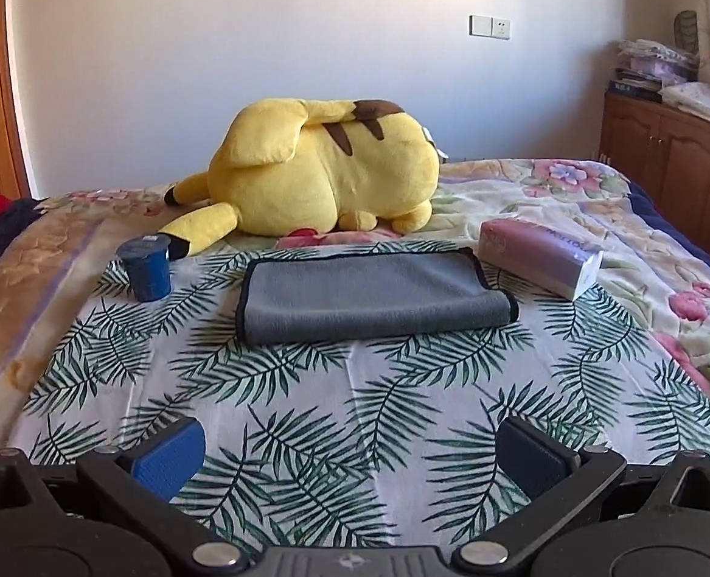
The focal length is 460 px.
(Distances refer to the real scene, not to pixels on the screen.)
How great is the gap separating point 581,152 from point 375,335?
1.73 meters

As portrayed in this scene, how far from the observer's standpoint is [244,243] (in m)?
0.66

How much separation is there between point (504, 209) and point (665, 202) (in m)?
0.99

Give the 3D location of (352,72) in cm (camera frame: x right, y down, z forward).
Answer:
(-0.8, -78.2, 151.2)

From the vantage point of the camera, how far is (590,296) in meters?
0.51

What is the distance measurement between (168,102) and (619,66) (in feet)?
5.96

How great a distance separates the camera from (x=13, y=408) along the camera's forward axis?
34.7 centimetres

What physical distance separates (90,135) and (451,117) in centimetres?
139.2

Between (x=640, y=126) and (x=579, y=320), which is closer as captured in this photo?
(x=579, y=320)

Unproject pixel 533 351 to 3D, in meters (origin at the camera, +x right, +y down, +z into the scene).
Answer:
(0.176, 0.060, 0.419)

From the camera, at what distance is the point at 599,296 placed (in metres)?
0.52

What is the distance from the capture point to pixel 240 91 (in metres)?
1.49

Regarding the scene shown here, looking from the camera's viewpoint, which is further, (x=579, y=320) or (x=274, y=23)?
(x=274, y=23)

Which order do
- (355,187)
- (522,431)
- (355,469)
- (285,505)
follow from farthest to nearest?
(355,187) → (355,469) → (285,505) → (522,431)

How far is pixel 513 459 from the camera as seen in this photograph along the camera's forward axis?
0.12m

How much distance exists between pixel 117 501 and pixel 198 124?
1.69 meters

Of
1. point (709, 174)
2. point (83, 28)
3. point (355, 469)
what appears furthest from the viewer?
point (83, 28)

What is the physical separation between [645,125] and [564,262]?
1.37 meters

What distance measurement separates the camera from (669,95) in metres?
1.24

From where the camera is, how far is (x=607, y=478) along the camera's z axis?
76 mm

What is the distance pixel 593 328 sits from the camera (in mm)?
454

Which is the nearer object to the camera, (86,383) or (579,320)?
(86,383)

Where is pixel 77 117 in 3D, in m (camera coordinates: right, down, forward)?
(-1.065, -0.680, 1.423)
